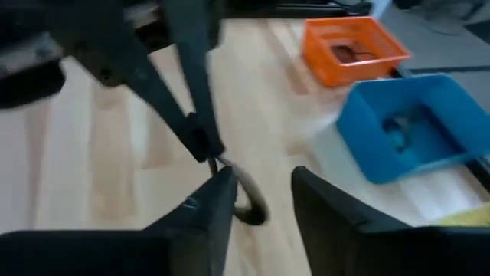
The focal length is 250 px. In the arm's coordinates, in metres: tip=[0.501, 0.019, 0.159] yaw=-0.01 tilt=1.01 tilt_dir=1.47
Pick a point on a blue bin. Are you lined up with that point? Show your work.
Blue bin: pixel (414, 123)
Going straight down, the gripper lands at: (229, 256)
Offset right in the image ≈ 0.286 m
Offset up in the image ≈ 0.203 m
Image right, in the arm's axes = (cos(yaw), sin(yaw)) = (cos(-0.01), sin(-0.01)) = (1.000, -0.010)
Image up, in the arm's axes = (-sin(yaw), cos(yaw)) = (0.010, 1.000)
Move = offset right × image right + offset up × image up = 0.286 × (1.000, -0.010) + 0.203 × (0.010, 1.000) = (0.288, 0.200) m
Goal = tip + move = (0.501, 0.019) + (0.288, 0.200) = (0.789, 0.219) m
Length of the move = √(0.288² + 0.200²) = 0.351 m
Lined up (within 0.02 m)? 0.351 ≥ 0.02, so no
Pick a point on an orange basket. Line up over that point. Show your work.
Orange basket: pixel (353, 52)
Going straight down, the gripper lands at: (229, 256)
Offset right in the image ≈ 0.214 m
Offset up in the image ≈ 0.347 m
Image right, in the arm's axes = (cos(yaw), sin(yaw)) = (cos(-0.01), sin(-0.01)) = (1.000, -0.010)
Image up, in the arm's axes = (-sin(yaw), cos(yaw)) = (0.010, 1.000)
Move = offset right × image right + offset up × image up = 0.214 × (1.000, -0.010) + 0.347 × (0.010, 1.000) = (0.217, 0.345) m
Goal = tip + move = (0.501, 0.019) + (0.217, 0.345) = (0.718, 0.364) m
Length of the move = √(0.217² + 0.345²) = 0.408 m
Lined up already (within 0.02 m)? 0.408 ≥ 0.02, so no
